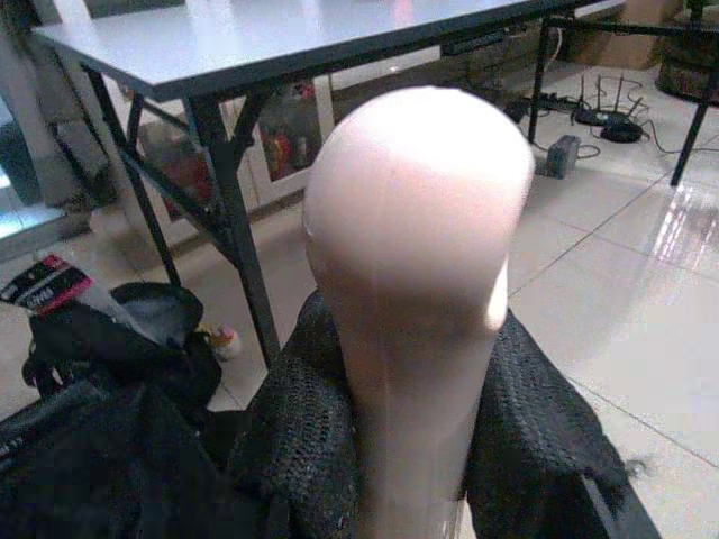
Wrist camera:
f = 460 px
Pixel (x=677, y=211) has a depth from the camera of 51.4 inches.
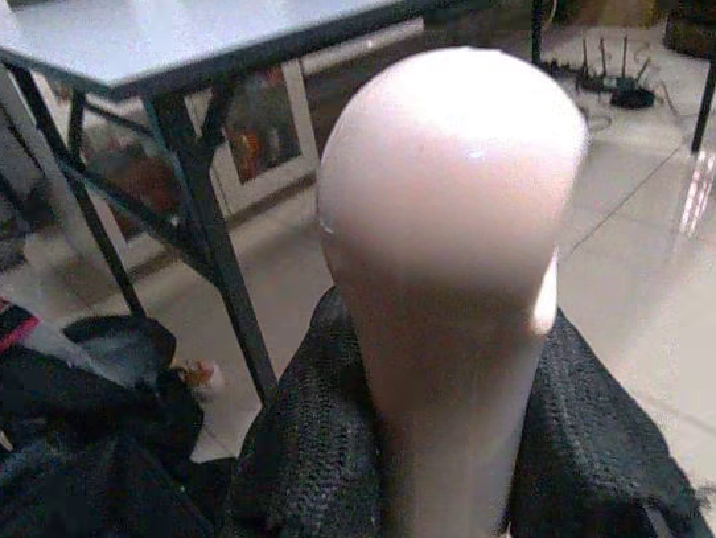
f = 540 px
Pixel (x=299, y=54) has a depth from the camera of 19.9 inches.
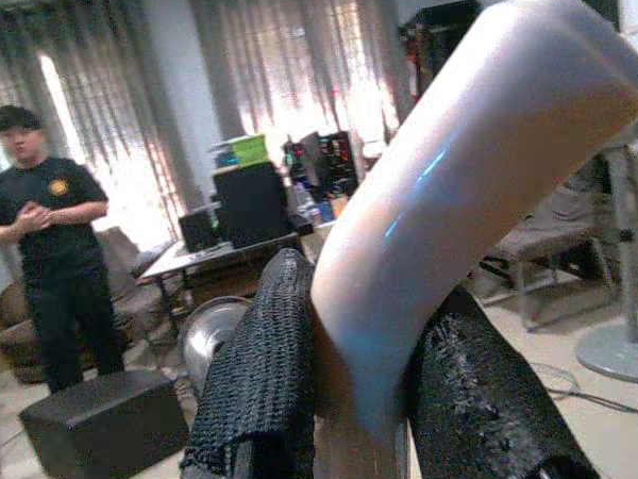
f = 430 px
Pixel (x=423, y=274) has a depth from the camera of 2.6 inches.
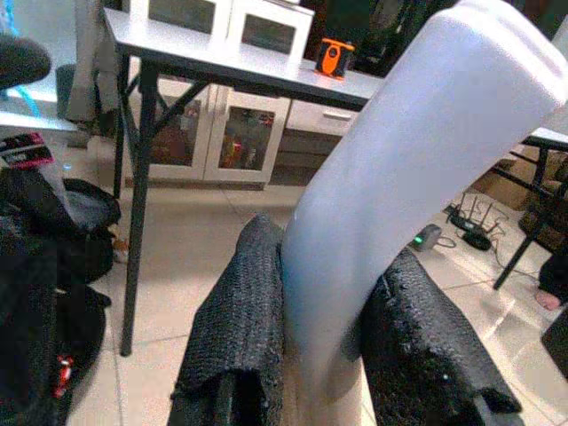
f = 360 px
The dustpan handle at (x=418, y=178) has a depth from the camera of 2.4 inches.
